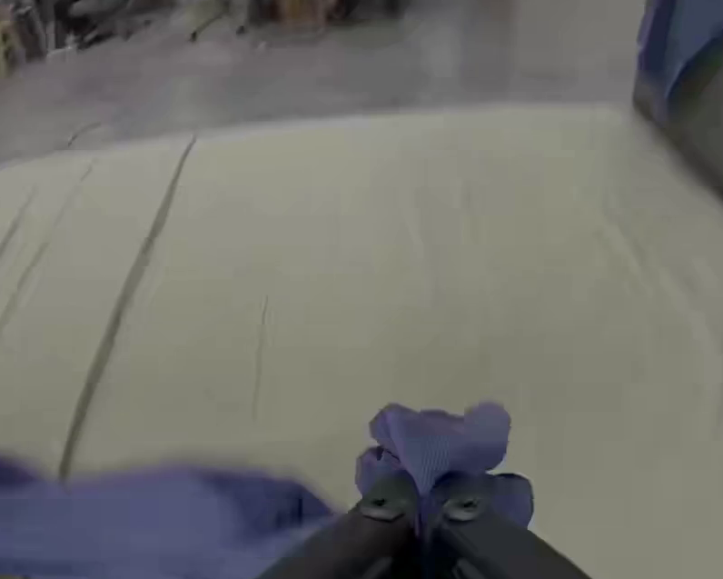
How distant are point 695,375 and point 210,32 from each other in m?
4.08

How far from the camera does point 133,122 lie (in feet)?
8.11

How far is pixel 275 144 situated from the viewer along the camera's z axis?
975mm

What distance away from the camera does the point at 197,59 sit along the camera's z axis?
3.14 meters

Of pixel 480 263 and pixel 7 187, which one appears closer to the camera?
pixel 480 263

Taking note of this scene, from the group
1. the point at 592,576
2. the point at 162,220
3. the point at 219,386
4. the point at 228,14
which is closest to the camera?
the point at 592,576

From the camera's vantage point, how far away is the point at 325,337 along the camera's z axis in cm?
59.9

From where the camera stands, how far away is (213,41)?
11.266ft

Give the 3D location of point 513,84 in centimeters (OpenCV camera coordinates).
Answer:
(75.5, -104.0, 239.3)

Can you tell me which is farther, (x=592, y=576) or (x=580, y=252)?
(x=580, y=252)

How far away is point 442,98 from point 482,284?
1.91 m

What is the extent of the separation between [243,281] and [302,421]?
0.793 feet

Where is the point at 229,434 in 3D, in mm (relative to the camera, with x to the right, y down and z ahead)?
(-138, 149, 514)

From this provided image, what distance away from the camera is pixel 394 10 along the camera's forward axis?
3571 mm

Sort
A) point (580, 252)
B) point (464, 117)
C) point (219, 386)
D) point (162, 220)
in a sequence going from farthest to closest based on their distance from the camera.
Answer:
point (464, 117)
point (162, 220)
point (580, 252)
point (219, 386)

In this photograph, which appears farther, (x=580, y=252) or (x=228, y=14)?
(x=228, y=14)

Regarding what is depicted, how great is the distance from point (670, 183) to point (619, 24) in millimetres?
3395

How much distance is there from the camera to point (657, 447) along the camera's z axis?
1.435 feet

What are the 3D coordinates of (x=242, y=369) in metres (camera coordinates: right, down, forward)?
(-0.136, 0.090, 0.575)

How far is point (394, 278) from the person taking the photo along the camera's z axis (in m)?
0.66

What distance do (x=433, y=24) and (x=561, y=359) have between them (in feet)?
11.02

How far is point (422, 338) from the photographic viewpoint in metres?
0.58

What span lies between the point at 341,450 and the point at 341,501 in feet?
0.18
